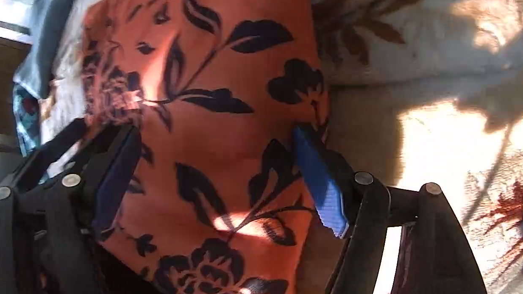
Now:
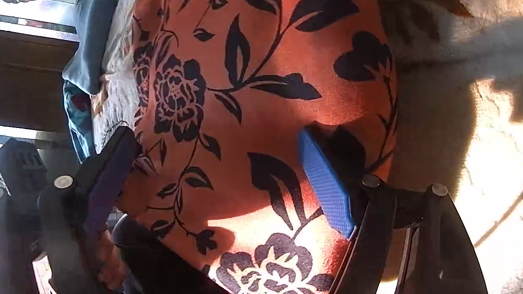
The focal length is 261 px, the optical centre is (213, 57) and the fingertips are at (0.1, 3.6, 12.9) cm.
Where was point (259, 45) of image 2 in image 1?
[195, 61]
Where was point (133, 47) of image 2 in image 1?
[82, 55]
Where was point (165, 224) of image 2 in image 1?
[107, 228]
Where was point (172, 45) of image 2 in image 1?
[117, 56]
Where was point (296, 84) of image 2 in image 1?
[224, 99]
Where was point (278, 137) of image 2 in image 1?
[203, 149]
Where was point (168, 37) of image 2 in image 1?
[114, 48]
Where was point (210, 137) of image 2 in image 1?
[146, 146]
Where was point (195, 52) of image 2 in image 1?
[137, 65]
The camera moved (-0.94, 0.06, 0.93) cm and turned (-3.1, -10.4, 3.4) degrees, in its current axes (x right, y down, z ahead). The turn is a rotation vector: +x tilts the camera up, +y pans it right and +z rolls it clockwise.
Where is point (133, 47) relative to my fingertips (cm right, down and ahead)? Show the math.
In image 1: (82, 55)
Lens distortion: too large to triangulate
Depth by eye: about 26.8 cm
Right of the camera: about -8.5 cm
Down from the camera: about -1.1 cm
From the fingertips = (right, down, depth) - fingertips = (-8.5, -1.1, 26.8) - (0.1, 3.6, 12.9) = (-8.6, -4.7, 13.9) cm
Would closing now pinch that exact spot? no
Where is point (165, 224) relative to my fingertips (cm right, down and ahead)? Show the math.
In image 1: (107, 228)
Lens distortion: too large to triangulate
Depth by eye: about 17.6 cm
Right of the camera: about -3.8 cm
Down from the camera: about 13.4 cm
From the fingertips = (right, down, depth) - fingertips = (-3.8, 13.4, 17.6) - (0.1, 3.6, 12.9) = (-3.9, 9.8, 4.7) cm
Would closing now pinch that exact spot? no
